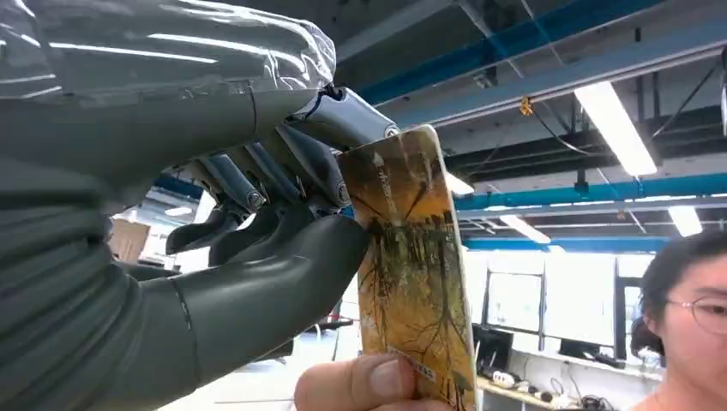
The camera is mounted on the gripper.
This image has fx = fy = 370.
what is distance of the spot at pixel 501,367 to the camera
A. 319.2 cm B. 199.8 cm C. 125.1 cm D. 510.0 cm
B
